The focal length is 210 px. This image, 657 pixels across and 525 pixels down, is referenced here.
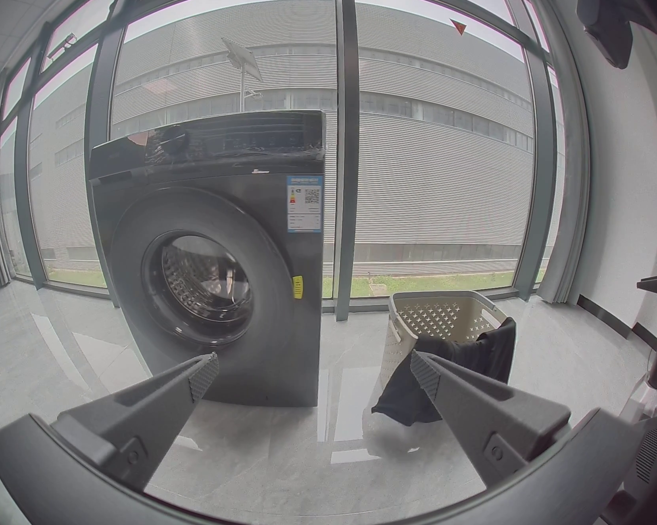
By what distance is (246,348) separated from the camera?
48.8 centimetres

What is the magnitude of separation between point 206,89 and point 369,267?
1318 mm

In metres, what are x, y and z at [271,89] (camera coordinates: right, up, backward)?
(-0.263, 0.841, -0.780)

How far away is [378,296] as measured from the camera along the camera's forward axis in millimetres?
1249

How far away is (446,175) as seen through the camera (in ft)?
3.367

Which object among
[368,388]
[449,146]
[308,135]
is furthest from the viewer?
[449,146]

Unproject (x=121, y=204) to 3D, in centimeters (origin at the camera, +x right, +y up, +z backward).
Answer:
(-46.9, 12.8, -32.1)

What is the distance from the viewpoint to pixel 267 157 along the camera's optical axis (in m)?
0.330

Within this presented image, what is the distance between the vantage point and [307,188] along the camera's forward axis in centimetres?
36.5

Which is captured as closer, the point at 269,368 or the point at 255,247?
the point at 255,247

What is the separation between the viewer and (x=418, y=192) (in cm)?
104.7

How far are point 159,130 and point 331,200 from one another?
0.760 meters

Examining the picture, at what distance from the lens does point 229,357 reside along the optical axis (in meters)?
0.495

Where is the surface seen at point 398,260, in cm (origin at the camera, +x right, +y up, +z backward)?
(40.6, 1.0, -118.0)

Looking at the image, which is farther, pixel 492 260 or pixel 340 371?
pixel 492 260

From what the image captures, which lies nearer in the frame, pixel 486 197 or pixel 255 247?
pixel 255 247

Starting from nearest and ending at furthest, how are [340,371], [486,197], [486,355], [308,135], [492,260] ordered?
[308,135] < [486,355] < [340,371] < [486,197] < [492,260]

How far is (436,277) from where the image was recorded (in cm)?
125.3

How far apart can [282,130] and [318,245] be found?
0.228m

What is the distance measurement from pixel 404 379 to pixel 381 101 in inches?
45.38

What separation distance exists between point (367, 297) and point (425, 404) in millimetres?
800

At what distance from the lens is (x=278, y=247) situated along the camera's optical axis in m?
0.400

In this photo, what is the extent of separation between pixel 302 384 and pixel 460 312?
2.064 feet
